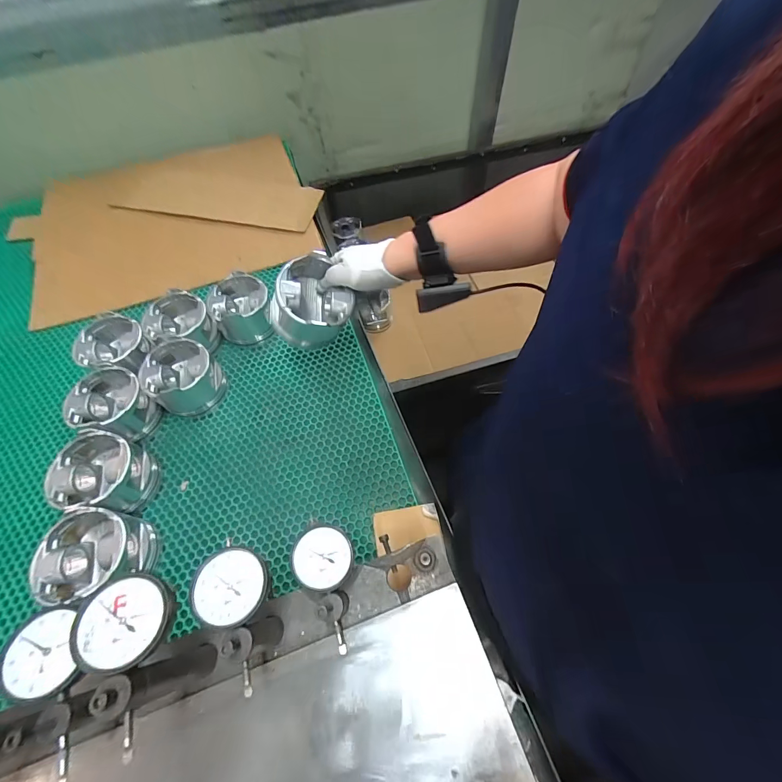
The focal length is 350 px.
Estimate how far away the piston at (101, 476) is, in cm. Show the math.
Edge pixels: (45, 473), (160, 473)
Real size ≈ 15.6 cm
Apparent size = 160 - 45 = 115 px
Depth = focal length × real size / apparent size = 350 × 15.6 / 115 = 47.5 cm
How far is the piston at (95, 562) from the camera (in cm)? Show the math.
Edge pixels: (28, 584), (156, 533)
Real size ≈ 16.9 cm
Apparent size = √((156 - 28)² + (584 - 533)²) = 138 px
Depth = focal length × real size / apparent size = 350 × 16.9 / 138 = 42.9 cm
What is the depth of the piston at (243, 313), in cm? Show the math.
Edge pixels: (238, 272), (238, 345)
Real size ≈ 12.9 cm
Apparent size = 345 - 272 = 73 px
Depth = focal length × real size / apparent size = 350 × 12.9 / 73 = 61.8 cm
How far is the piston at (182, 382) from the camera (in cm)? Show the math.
Edge pixels: (152, 348), (217, 404)
Real size ≈ 13.6 cm
Apparent size = √((217 - 152)² + (404 - 348)²) = 86 px
Depth = focal length × real size / apparent size = 350 × 13.6 / 86 = 55.3 cm
